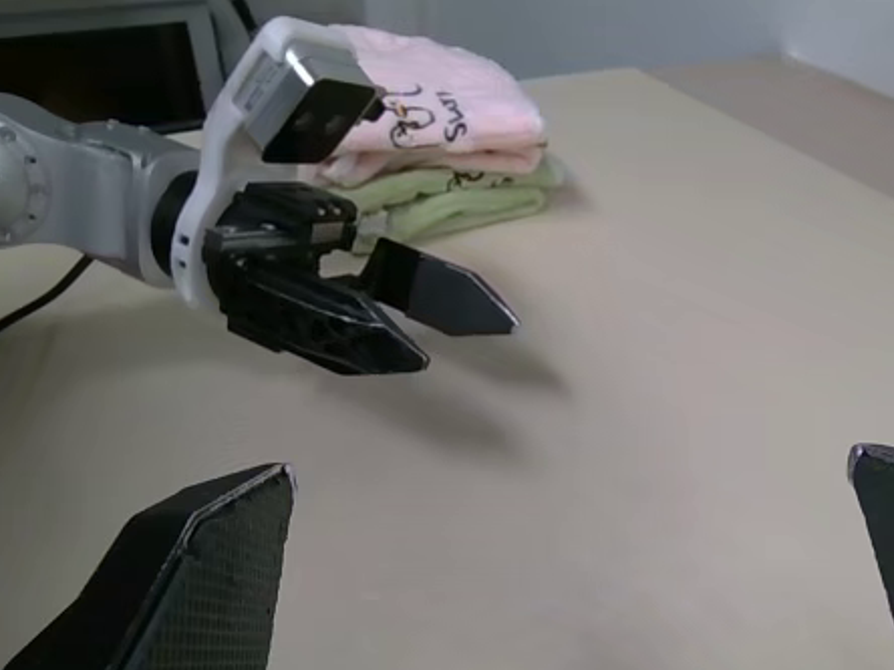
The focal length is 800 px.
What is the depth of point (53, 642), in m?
0.062
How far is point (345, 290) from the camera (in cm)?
29.4
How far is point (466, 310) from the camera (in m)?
0.335
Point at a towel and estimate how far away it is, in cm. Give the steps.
Location: (411, 206)
Endpoints: (445, 169), (460, 230)
Size in pixels = √((460 - 445)² + (230 - 169)²) = 63 px
Physical size ≈ 3.9 cm
Distance = focal length · physical size / size in pixels = 800 · 3.9 / 63 = 49.5 cm
